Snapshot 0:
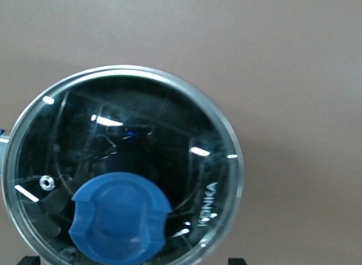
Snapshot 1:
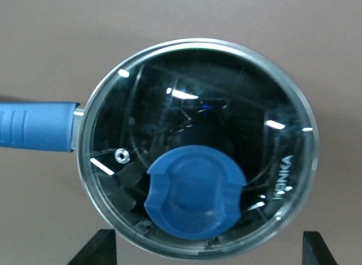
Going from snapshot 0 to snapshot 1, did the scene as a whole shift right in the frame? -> yes
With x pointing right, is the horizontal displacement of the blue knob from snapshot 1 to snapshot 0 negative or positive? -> negative
